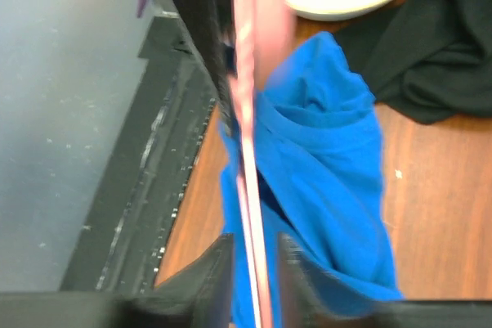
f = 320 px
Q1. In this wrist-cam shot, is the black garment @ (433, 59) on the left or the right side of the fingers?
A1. Right

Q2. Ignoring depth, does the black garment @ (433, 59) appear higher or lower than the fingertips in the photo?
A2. Higher

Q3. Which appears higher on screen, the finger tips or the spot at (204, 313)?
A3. The finger tips

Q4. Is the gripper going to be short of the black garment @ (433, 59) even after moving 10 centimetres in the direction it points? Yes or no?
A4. Yes

